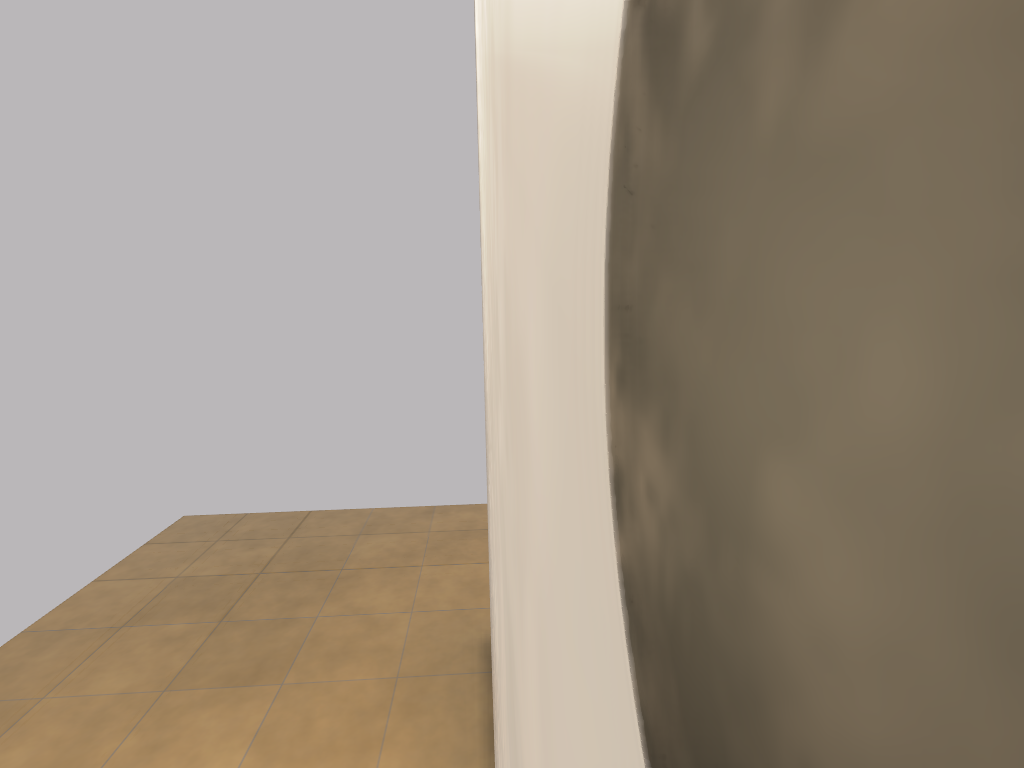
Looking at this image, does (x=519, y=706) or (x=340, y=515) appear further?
(x=340, y=515)

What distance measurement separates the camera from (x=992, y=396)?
5.6 cm

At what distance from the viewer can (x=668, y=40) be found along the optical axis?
5.75 inches

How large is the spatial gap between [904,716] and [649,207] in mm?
140

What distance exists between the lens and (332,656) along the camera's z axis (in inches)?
58.06

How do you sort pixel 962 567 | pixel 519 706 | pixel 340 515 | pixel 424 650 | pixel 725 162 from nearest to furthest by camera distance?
pixel 962 567 < pixel 519 706 < pixel 725 162 < pixel 424 650 < pixel 340 515

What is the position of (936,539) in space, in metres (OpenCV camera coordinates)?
(0.052, 0.019, 0.063)

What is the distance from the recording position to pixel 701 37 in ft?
0.410

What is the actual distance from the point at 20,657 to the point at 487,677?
134.8cm

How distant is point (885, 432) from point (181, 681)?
5.877ft

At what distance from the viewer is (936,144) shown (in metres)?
0.062

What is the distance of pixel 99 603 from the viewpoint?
1764 mm

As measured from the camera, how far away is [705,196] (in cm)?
12.5

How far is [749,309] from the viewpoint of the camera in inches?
4.18

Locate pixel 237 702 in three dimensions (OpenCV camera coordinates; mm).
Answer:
(-689, 799, 1309)

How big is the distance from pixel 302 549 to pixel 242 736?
3.163ft

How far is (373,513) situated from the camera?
2.486 meters

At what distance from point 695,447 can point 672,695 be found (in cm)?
8.1

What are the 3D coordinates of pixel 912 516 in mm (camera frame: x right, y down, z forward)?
(51, 17, 67)

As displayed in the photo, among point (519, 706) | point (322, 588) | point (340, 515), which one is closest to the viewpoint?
point (519, 706)

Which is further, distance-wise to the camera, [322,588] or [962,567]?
[322,588]

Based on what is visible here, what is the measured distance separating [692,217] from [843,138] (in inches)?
2.20

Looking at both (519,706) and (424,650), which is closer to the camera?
(519,706)
